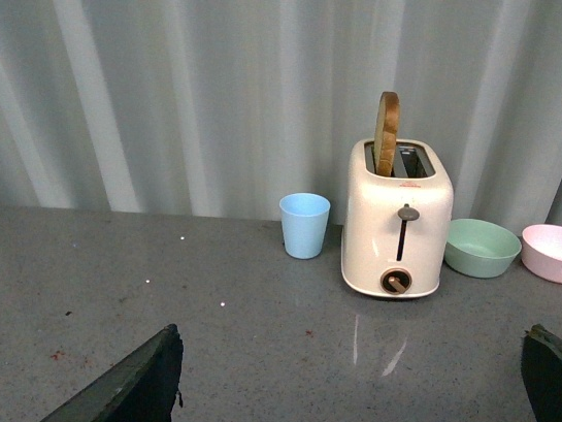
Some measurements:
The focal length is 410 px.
[request] Distance the end effector must still advance to draw even with the toaster located at x=397, y=214?
(A) 362 mm (B) 238 mm
[reply] (A)
[request] I need to line up with the toaster located at x=397, y=214. How far sideways?
(A) left 90 mm (B) right 90 mm
[reply] (B)
